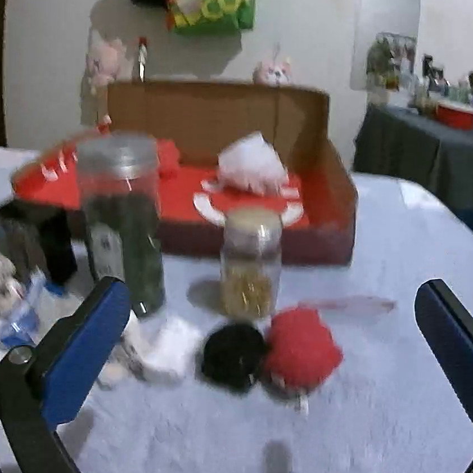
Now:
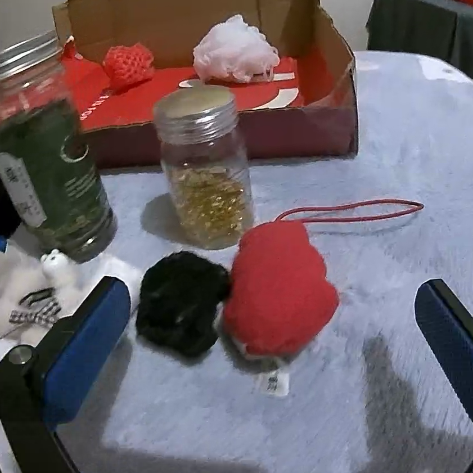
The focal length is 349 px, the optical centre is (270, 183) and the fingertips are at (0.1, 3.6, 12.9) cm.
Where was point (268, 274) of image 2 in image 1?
[297, 337]
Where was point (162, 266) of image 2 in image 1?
[222, 328]
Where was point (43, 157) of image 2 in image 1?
[130, 234]
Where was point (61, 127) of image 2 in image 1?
[149, 214]
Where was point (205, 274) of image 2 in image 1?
[250, 336]
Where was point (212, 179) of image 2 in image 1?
[250, 273]
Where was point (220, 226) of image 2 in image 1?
[253, 307]
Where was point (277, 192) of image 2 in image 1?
[289, 288]
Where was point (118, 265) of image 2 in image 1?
[182, 327]
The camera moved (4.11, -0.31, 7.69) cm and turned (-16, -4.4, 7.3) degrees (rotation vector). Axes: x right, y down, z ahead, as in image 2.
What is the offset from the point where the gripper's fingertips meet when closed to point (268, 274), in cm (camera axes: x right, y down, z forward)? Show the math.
Match in image 1: (297, 337)
Lens distortion: too large to triangulate
Depth by eye ~ 13.1 cm
Right of the camera = (x - centre x) * depth / focal length = (268 - 270) * 13.1 / 349 = -0.1 cm
Down from the camera = (y - centre y) * depth / focal length = (274 - 183) * 13.1 / 349 = 3.4 cm
From the fingertips = (right, down, depth) - fingertips = (-0.1, 3.4, 13.1) - (0.1, 3.6, 12.9) = (-0.2, -0.2, 0.2) cm
Between the fingers? yes
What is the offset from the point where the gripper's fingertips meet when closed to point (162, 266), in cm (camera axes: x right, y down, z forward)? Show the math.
Match in image 1: (222, 328)
Lens distortion: large, but it mostly cancels out here
Corrected for the turn = (222, 328) rotated by (16, 4.4, -7.3) degrees = (263, 226)
Parallax in x = 263 - 162 = 101 px
Pixels from centre = 263 - 270 = -7 px
Depth = (focal length * move right - pixels from centre * move ahead) / parallax = (349 * 4.11 - (-7) * 7.69) / 101 = (1434.39 - (-53.83)) / 101 = 1488.22 / 101 = 14.7 cm
Right of the camera ~ -4.8 cm
Down from the camera ~ 3.7 cm
From the fingertips = (right, down, depth) - fingertips = (-4.8, 3.7, 14.7) - (0.1, 3.6, 12.9) = (-4.9, 0.1, 1.8) cm
Between the fingers? no
